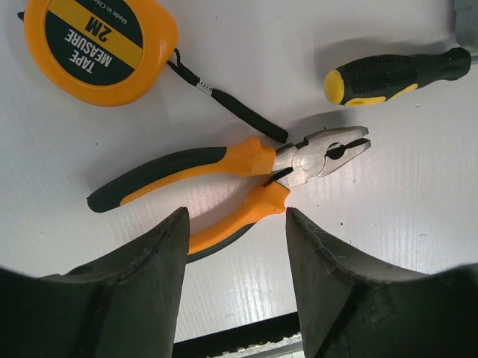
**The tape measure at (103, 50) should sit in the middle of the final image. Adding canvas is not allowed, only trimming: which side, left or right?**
right

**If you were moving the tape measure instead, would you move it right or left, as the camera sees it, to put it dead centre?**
right

